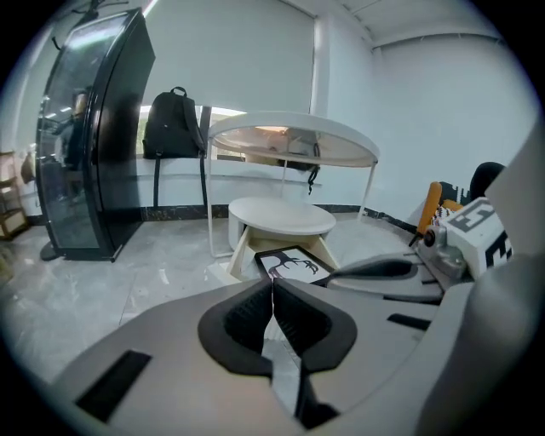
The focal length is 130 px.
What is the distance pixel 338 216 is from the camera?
1.297 m

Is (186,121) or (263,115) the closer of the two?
(263,115)

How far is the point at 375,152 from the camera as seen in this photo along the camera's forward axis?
246mm

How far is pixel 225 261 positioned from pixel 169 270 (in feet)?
0.718

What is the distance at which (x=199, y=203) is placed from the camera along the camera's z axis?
0.780 m

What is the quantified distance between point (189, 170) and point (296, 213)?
0.673 meters

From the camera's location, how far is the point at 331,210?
1.380m

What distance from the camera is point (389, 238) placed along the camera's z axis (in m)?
0.904

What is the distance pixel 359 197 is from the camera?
1.551 metres

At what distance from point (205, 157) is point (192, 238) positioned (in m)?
0.488

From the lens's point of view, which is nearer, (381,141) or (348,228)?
(348,228)

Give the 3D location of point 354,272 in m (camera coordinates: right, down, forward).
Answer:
(0.087, 0.061, 0.119)

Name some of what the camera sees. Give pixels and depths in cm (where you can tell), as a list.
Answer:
- tall black glass-fronted cabinet (94, 127)
- dark backpack (174, 123): 54.8 cm

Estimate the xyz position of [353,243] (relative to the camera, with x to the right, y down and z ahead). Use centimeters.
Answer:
(52.7, 18.7, 75.9)

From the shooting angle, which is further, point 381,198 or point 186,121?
point 381,198

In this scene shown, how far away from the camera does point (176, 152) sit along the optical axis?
23.30 inches

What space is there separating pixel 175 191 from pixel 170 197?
52 millimetres

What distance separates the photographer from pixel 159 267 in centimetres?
37.5
